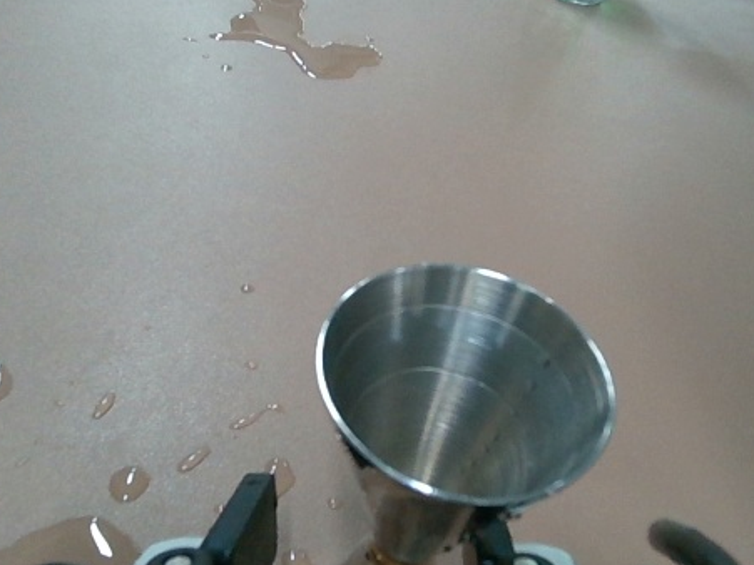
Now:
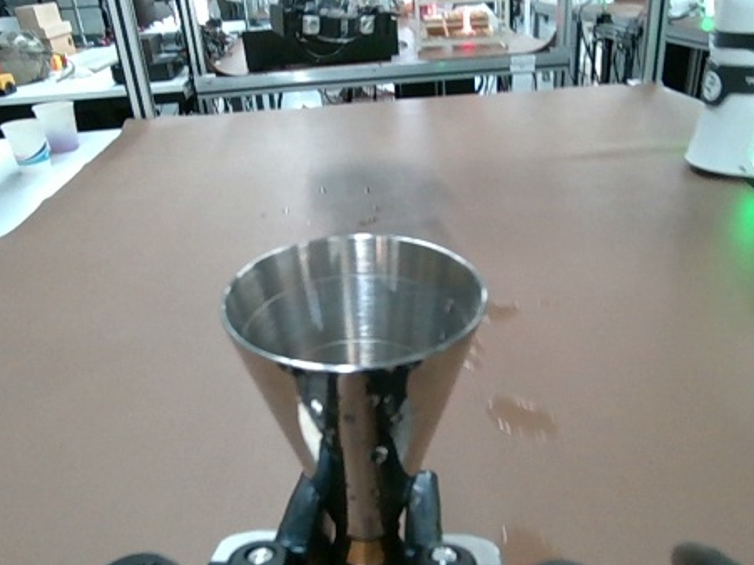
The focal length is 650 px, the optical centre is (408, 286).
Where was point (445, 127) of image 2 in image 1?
out of view
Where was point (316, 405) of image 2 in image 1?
moved
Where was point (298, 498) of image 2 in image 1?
on the gripper
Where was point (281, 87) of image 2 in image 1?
out of view
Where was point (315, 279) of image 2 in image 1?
moved
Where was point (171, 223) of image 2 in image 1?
out of view
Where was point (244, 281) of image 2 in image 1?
moved
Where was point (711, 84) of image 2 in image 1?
out of view
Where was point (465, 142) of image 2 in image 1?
out of view
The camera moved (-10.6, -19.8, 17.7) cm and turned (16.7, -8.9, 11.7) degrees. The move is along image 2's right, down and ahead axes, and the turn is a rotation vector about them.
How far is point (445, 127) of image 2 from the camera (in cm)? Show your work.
Match in image 1: out of view, so can't triangulate
Depth ~ 122.5 cm
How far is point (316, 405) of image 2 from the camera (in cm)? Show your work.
Match in image 1: it moved, so can't triangulate
Depth ~ 10.8 cm
